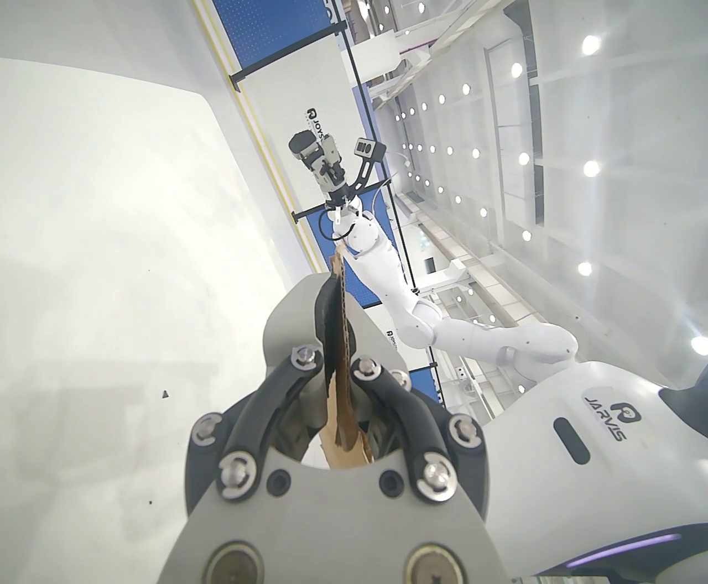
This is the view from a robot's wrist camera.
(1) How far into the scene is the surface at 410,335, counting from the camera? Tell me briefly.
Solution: Measured from the camera, the surface at 410,335 is 28.0 inches away.
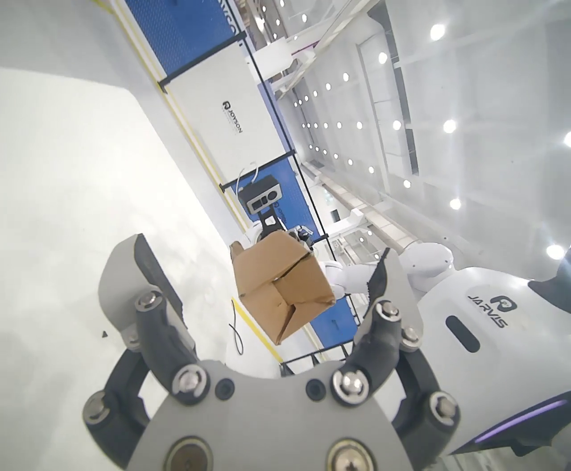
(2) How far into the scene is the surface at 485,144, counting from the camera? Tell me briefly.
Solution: Measured from the camera, the surface at 485,144 is 128.6 inches away.
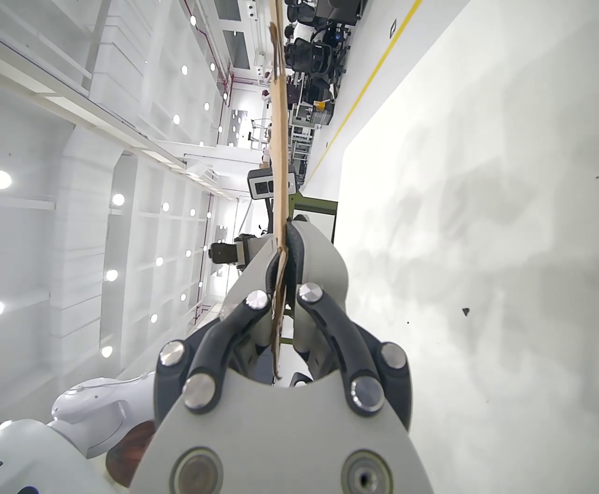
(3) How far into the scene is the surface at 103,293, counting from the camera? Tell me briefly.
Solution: Measured from the camera, the surface at 103,293 is 156.6 inches away.
